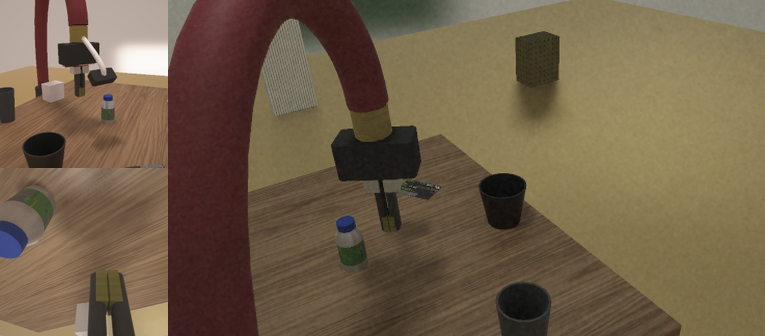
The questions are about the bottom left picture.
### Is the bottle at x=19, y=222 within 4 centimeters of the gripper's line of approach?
no

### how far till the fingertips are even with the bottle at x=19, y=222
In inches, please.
Looks like 1.0 inches.

